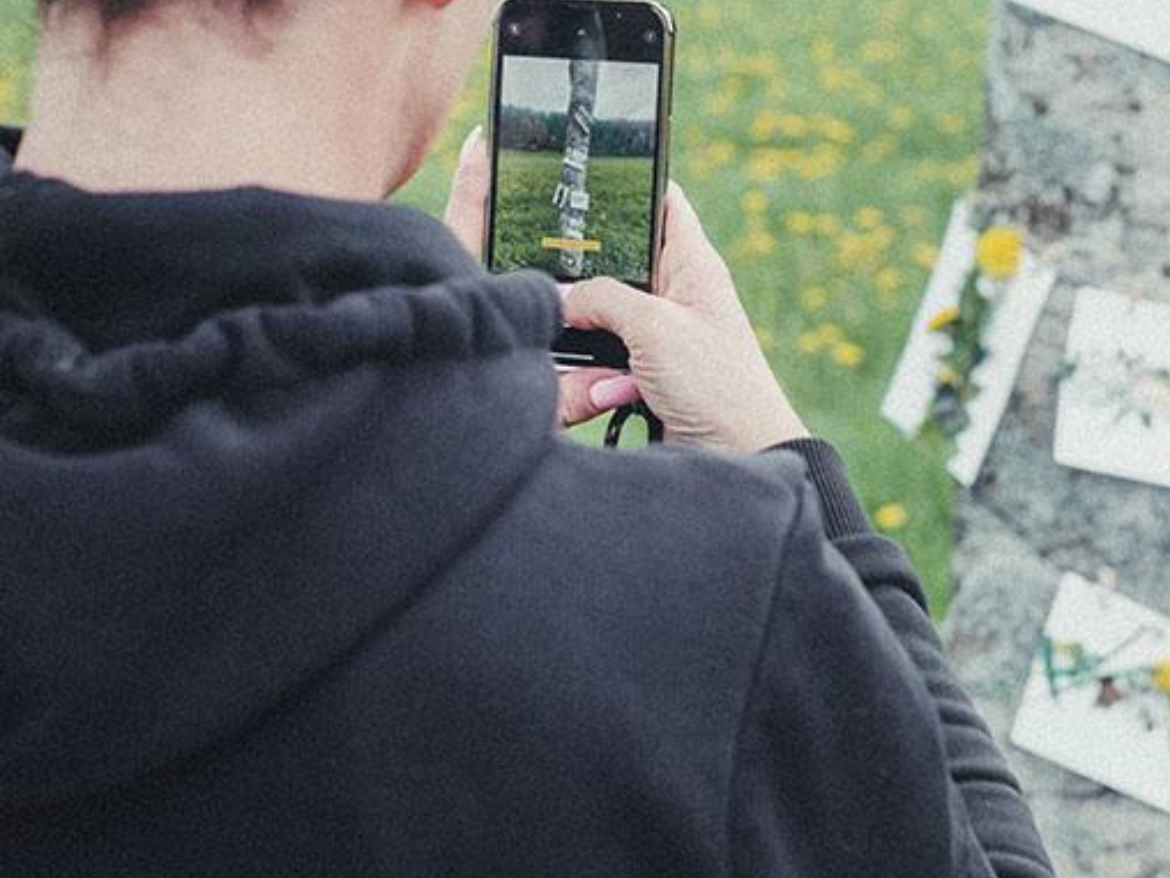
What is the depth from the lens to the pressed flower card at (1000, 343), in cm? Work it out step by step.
Opposite edges: (1029, 250), (948, 471)
True size across the view ≈ 23.0 cm
Size in pixels = √((1029 − 948)² + (471 − 250)²) = 235 px
Focal length ≈ 2470 px
Depth = focal length × true size ÷ size in pixels = 2470 × 23.0 ÷ 235 = 241.7 cm
